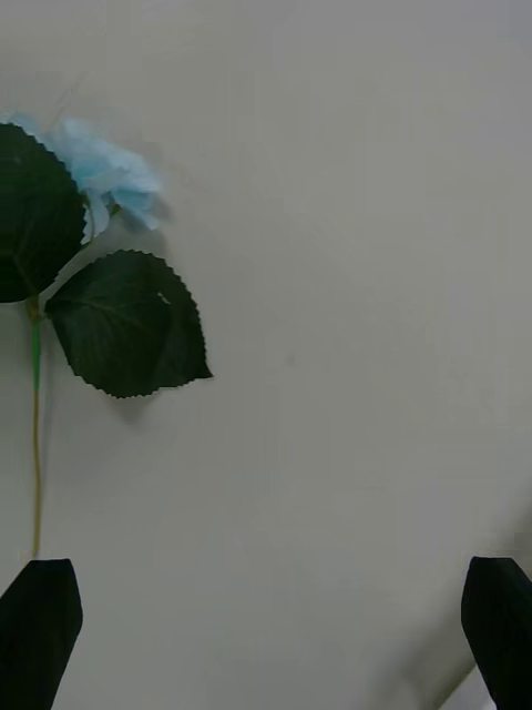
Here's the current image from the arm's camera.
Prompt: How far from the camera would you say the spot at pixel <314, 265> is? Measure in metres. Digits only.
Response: 0.277

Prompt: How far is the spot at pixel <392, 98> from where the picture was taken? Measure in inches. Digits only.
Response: 10.5

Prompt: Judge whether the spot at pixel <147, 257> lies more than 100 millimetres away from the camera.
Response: yes

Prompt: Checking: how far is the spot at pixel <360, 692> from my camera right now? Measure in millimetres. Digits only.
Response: 293

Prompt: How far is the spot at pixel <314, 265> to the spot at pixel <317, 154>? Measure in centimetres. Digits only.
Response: 6.9

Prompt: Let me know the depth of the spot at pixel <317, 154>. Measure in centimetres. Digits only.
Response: 27.2

